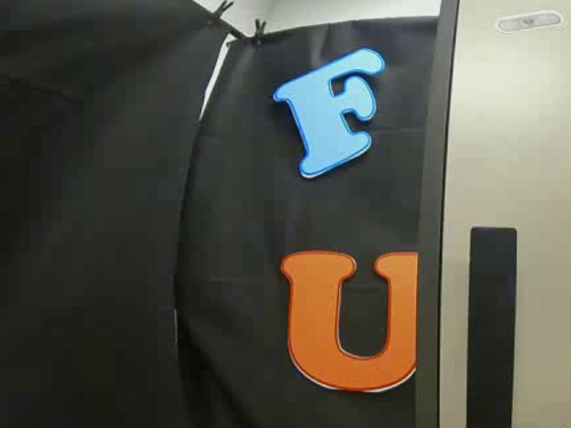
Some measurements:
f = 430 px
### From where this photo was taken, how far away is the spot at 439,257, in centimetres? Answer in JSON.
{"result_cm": 27.2}

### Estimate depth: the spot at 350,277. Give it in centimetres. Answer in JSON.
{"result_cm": 79.8}

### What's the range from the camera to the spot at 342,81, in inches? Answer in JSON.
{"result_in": 37.6}

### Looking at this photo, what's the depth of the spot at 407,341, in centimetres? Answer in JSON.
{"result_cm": 71.5}

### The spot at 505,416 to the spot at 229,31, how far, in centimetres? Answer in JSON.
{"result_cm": 113.5}

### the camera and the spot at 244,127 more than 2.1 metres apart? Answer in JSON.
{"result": false}

